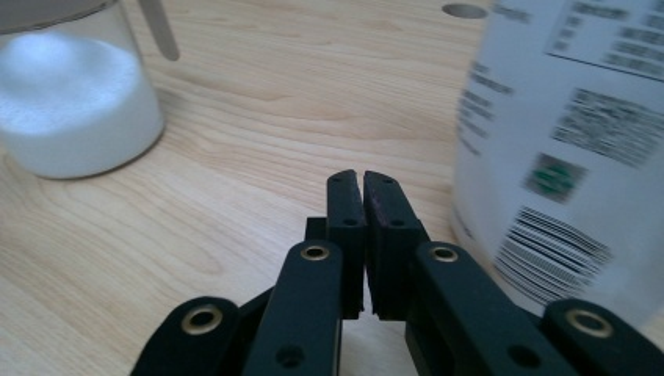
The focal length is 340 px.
Query: pouch visible? Answer yes or no.
Result: Yes.
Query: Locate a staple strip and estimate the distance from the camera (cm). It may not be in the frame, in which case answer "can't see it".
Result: can't see it
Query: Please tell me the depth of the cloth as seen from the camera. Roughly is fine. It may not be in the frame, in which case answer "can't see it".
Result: can't see it
